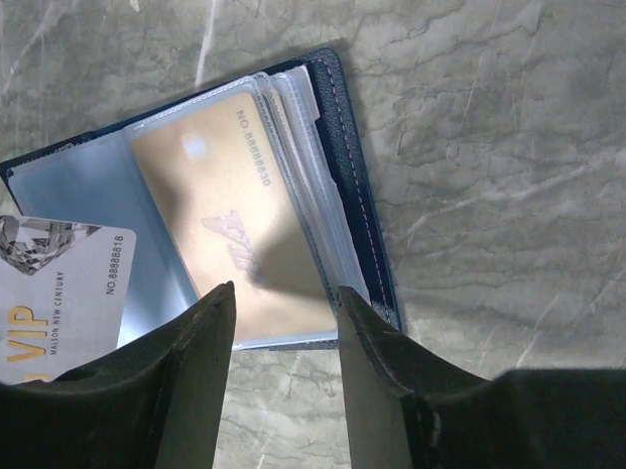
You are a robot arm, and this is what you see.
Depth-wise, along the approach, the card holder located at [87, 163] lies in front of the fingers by 5 centimeters.
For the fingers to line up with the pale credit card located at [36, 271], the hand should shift 8 centimeters to the left.
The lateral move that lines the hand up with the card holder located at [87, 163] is 8 centimeters to the left.
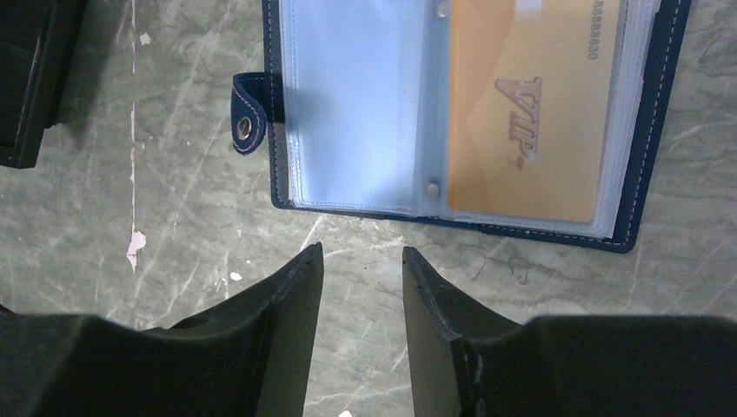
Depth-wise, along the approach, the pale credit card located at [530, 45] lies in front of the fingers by 5 centimeters.
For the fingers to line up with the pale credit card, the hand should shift 6 centimeters to the right.
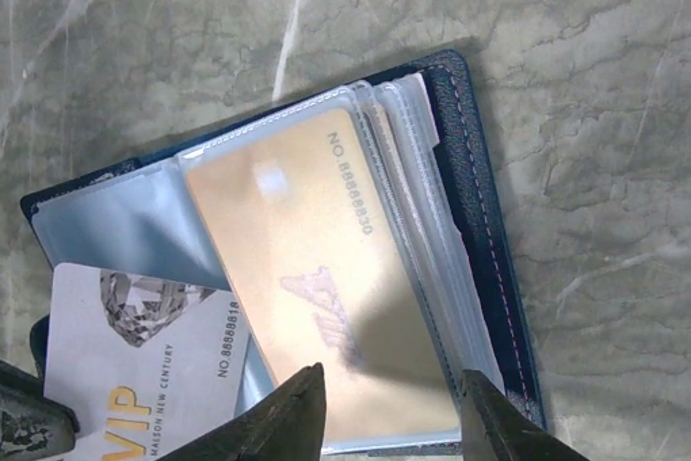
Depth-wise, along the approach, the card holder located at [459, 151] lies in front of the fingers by 4 centimeters.
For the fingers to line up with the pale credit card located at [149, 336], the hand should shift 8 centimeters to the left.
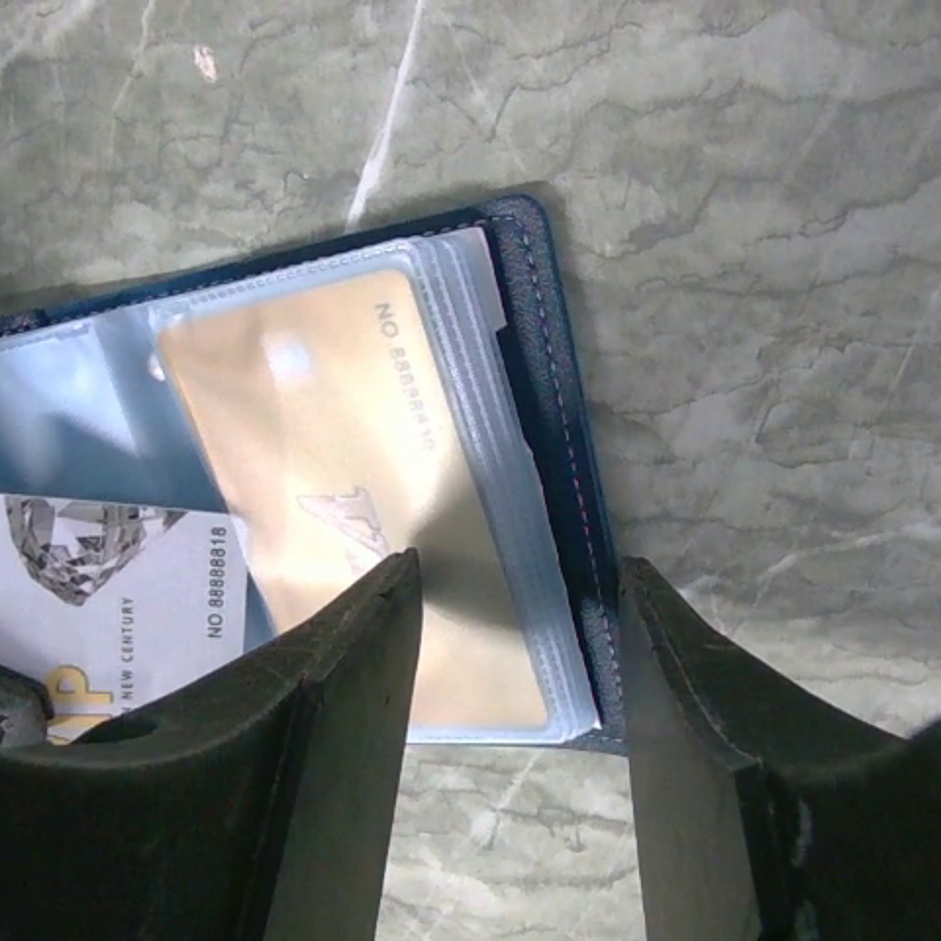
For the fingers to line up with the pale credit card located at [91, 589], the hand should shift 8 centimeters to the left.
